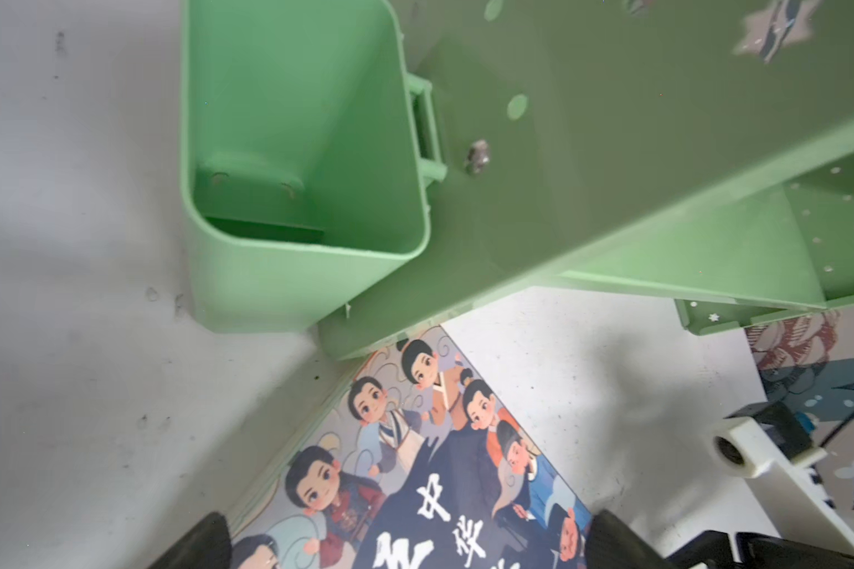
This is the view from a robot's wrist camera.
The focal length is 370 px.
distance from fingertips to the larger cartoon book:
81 mm
